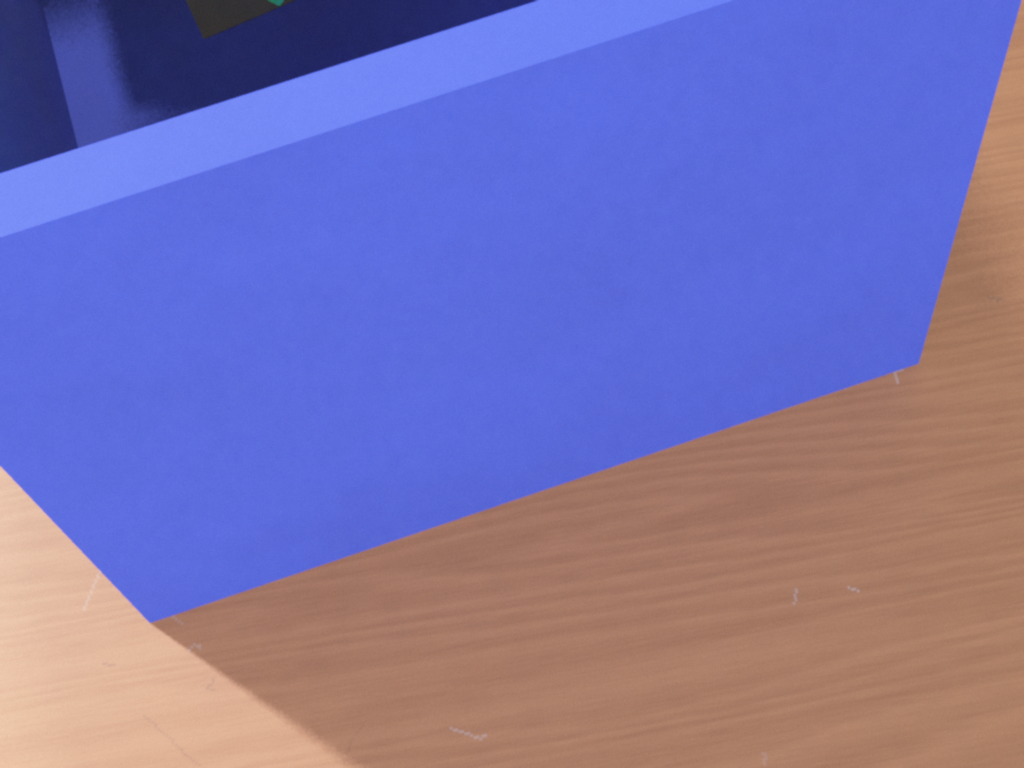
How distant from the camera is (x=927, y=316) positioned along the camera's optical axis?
39.9cm

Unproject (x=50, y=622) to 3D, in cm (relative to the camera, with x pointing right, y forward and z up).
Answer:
(-11.3, 41.5, -5.8)

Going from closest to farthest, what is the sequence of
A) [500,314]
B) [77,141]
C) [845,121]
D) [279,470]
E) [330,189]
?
[330,189] < [845,121] < [500,314] < [279,470] < [77,141]

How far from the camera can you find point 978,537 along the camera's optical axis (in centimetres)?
40.3

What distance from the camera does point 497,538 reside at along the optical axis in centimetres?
41.4

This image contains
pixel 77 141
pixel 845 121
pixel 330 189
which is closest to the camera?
pixel 330 189

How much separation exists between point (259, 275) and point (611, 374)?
10.4cm

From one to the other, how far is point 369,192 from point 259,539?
0.132 metres

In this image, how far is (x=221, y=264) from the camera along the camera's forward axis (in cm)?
28.7

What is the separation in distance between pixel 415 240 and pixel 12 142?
126mm

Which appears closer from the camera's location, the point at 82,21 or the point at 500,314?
the point at 500,314

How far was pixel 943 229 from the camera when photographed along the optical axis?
0.362 metres

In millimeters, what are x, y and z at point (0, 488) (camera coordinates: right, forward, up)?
(-130, 432, -27)

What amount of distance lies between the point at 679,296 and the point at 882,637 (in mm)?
103

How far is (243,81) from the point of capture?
475mm

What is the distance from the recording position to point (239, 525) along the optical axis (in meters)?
0.380

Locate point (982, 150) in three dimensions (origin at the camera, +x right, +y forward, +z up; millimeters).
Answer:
(124, 447, 62)

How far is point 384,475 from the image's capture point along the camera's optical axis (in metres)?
0.381

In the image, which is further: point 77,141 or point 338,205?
point 77,141

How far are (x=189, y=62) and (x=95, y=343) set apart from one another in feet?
0.667

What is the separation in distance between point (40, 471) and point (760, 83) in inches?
6.12

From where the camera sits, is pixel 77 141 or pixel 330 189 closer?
pixel 330 189

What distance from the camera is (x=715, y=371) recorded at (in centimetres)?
38.9
